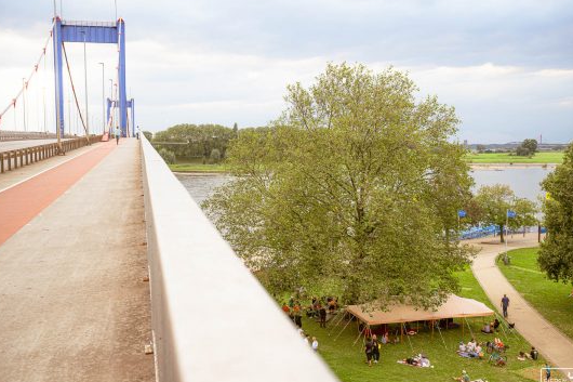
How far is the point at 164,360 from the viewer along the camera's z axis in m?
1.55

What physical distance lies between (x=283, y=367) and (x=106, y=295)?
3116mm

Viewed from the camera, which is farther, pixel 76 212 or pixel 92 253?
pixel 76 212

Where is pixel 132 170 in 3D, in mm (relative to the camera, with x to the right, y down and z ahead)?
(-5090, -680, 16735)

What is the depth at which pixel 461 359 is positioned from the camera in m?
21.6

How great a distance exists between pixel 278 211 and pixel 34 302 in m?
21.8

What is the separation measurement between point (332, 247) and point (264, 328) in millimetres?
22991

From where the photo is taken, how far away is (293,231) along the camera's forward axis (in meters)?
24.9

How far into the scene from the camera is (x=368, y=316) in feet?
73.7

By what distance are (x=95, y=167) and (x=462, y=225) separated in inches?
735

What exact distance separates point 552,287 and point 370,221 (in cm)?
1886

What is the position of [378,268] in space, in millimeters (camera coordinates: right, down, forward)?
(4032, 3392, 22356)

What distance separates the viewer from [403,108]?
87.4 feet

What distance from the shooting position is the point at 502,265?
4306 centimetres

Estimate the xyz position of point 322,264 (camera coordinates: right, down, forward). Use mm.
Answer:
(1643, 3332, 23205)

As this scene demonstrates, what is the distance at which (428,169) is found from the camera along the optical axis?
2724 cm

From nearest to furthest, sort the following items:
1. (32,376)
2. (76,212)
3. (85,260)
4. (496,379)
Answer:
(32,376) < (85,260) < (76,212) < (496,379)

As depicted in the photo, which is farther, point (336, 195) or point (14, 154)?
point (336, 195)

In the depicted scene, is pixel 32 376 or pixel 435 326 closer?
pixel 32 376

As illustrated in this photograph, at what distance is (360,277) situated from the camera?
2150 cm

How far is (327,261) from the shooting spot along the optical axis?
878 inches

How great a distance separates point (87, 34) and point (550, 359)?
68.2 metres

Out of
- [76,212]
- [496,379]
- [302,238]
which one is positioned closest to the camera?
[76,212]
